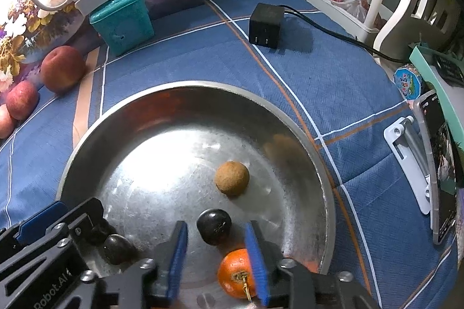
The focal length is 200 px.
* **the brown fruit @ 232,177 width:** 0.025 meters
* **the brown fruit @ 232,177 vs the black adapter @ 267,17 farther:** the black adapter
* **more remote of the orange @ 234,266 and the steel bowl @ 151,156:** the steel bowl
